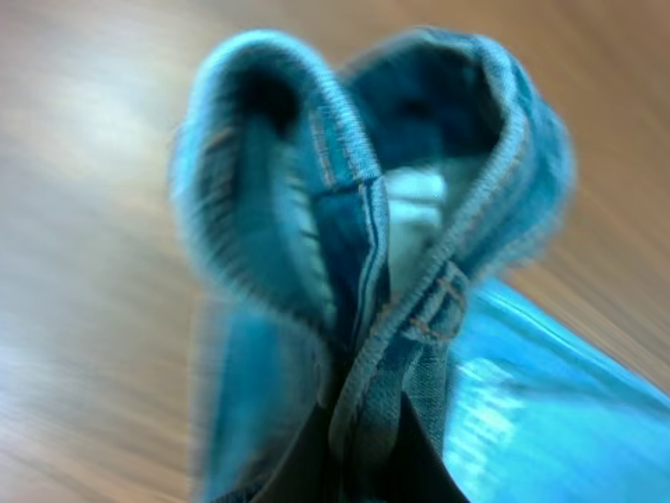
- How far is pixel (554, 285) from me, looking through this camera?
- 12.0 inches
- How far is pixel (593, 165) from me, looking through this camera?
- 11.8 inches
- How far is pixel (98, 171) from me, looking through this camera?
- 9.2 inches
